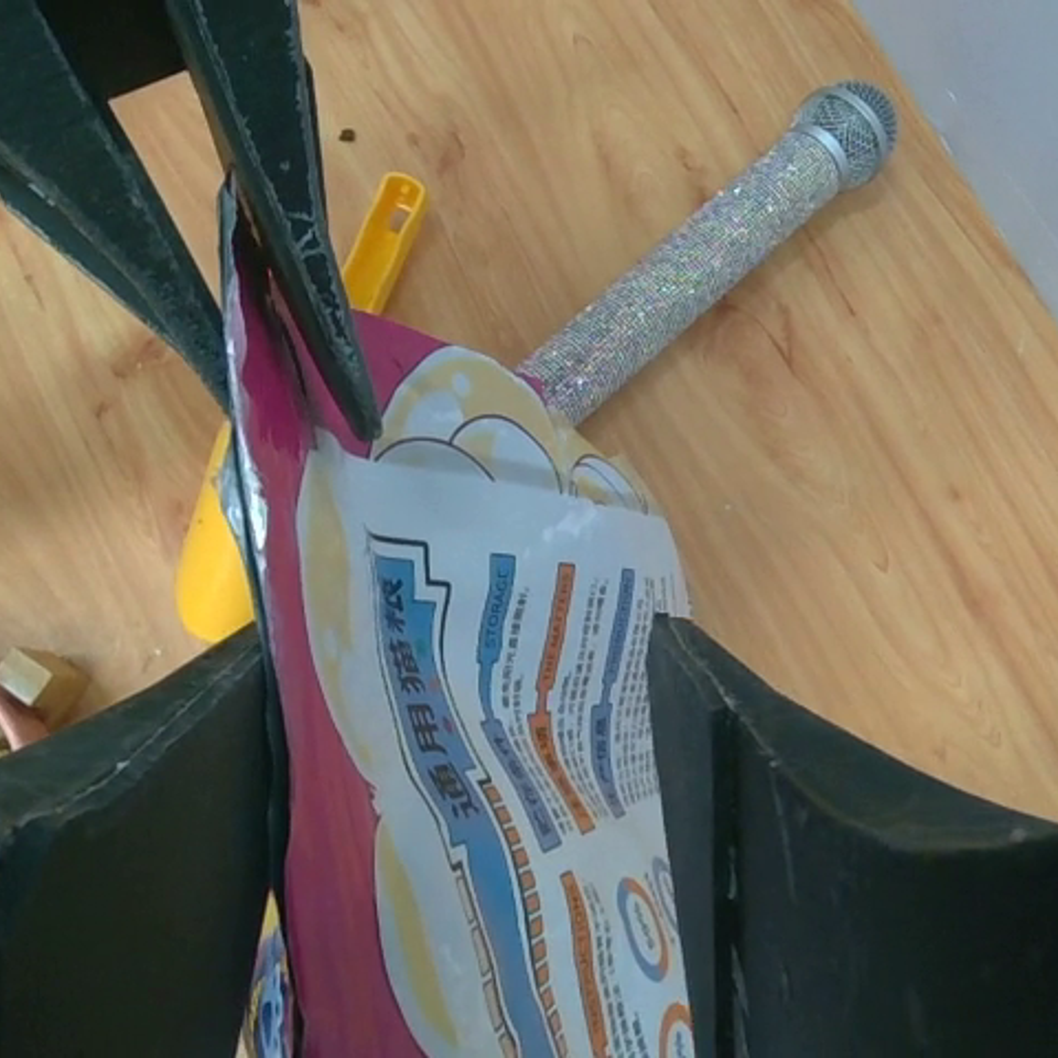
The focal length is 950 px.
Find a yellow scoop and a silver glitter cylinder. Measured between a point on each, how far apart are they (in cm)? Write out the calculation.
Yellow scoop: at (210, 585), depth ≈ 41.6 cm
Silver glitter cylinder: at (832, 148), depth ≈ 44.7 cm
Gap in the image plane ≈ 35.1 cm
Depth gap = 44.7 − 41.6 = 3.1 cm
Straight-line distance = √(gap in the image plane² + depth gap²) = √(35.1² + 3.1²) = 35.2 cm
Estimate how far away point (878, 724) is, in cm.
43.5
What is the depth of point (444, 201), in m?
0.474
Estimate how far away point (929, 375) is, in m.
0.472
